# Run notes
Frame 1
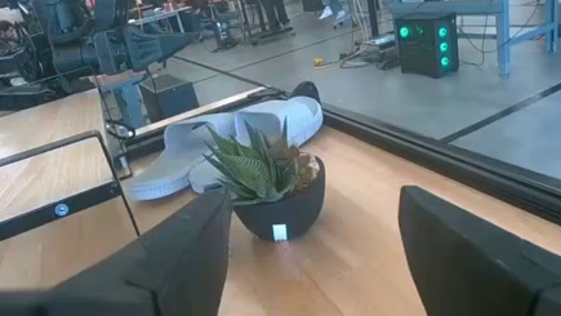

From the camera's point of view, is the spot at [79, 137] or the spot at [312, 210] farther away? The spot at [312, 210].
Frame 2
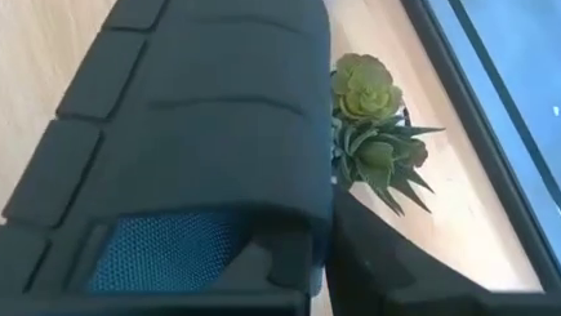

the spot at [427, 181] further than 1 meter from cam no
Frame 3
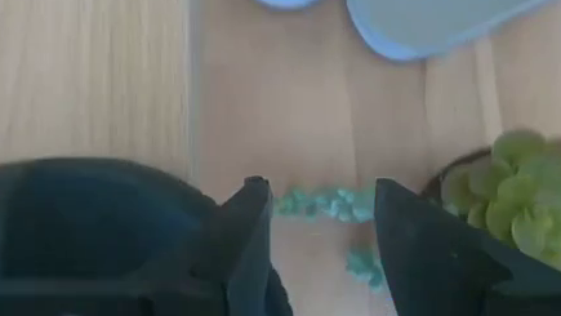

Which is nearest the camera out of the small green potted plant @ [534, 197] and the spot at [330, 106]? The small green potted plant @ [534, 197], it seems.
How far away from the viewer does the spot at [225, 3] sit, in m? 0.29 meters from the camera.
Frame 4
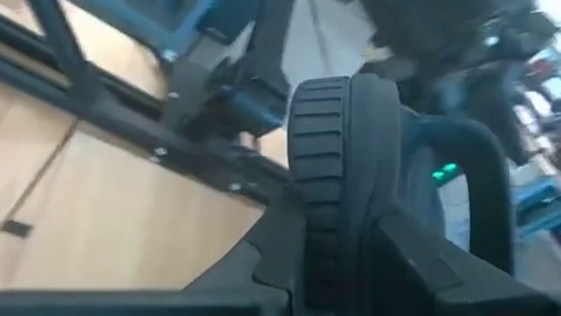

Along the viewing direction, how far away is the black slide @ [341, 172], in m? Around 0.09 meters.
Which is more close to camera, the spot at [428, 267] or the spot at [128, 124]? The spot at [428, 267] is in front.
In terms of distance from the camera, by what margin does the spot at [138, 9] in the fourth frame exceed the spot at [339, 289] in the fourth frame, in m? About 1.27 meters.
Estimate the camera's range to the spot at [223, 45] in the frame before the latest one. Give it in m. The depth is 0.29 meters.
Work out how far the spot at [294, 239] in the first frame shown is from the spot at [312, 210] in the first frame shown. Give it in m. Roughly 0.04 meters.
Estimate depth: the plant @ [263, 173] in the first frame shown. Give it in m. Looks like 0.38 meters.
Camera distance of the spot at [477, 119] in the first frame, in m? Close to 2.58 meters.
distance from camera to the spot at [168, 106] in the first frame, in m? 2.55 meters, roughly.
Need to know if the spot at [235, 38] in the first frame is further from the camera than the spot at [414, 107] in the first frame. yes
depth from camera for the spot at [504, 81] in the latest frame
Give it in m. That's 0.32 meters.
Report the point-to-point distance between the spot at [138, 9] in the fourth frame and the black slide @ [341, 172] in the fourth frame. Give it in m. 1.44 meters or so.
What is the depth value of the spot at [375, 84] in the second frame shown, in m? 0.35 meters, roughly.
